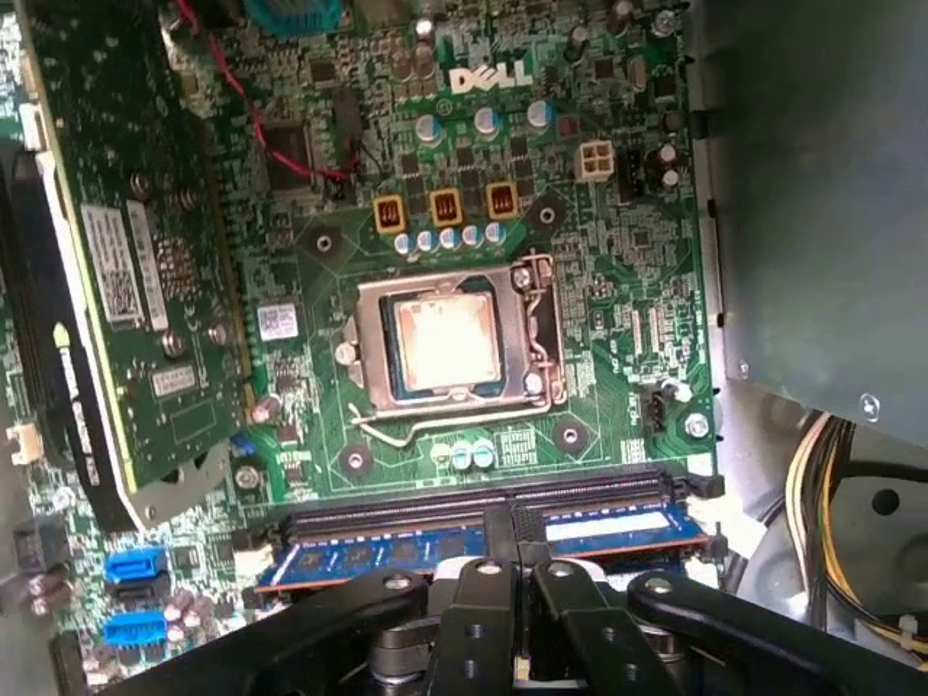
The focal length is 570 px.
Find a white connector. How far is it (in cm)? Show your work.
Location: (595, 160)
Edges: (574, 161), (614, 161)
Apparent size = 614 - 574 = 40 px
Physical size ~ 1.2 cm
Distance = focal length * physical size / apparent size = 570 * 1.2 / 40 = 17.1 cm
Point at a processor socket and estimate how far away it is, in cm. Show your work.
Location: (456, 341)
Edges: (340, 347), (560, 330)
Apparent size = sqrt((560 - 340)**2 + (347 - 330)**2) = 221 px
Physical size ~ 7.4 cm
Distance = focal length * physical size / apparent size = 570 * 7.4 / 221 = 19.1 cm
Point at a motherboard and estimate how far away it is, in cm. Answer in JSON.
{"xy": [387, 268], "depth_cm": 19.1}
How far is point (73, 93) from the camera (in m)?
0.12
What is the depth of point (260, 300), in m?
0.19
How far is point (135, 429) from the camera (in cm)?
13.0
